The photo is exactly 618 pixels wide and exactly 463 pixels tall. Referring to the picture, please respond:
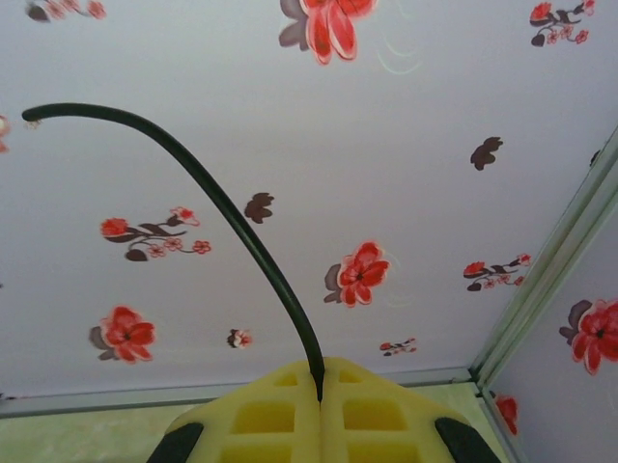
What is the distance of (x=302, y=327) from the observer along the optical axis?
0.293 ft

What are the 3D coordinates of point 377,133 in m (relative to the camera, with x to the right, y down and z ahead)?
(0.070, -0.105, 0.401)

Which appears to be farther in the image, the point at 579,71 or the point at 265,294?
the point at 265,294

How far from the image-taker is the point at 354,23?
33.4 centimetres

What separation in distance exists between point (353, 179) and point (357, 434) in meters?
0.383

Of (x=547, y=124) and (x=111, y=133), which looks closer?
(x=111, y=133)

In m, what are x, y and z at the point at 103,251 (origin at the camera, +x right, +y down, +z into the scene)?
(-0.243, 0.022, 0.436)

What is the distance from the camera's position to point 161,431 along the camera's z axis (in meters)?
0.529

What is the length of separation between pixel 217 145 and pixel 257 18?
12.3cm

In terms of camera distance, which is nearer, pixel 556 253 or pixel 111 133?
pixel 111 133

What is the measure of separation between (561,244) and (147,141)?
53.7cm

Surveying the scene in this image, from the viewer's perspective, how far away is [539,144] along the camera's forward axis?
17.16 inches

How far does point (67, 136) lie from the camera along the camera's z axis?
35.5 cm

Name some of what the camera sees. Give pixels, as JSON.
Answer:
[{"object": "black cable", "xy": [232, 222]}]

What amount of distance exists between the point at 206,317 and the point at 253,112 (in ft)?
0.976

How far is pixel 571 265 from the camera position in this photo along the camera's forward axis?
51.7 cm

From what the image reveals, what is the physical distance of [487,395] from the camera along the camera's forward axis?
2.220 feet

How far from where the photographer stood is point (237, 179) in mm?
409
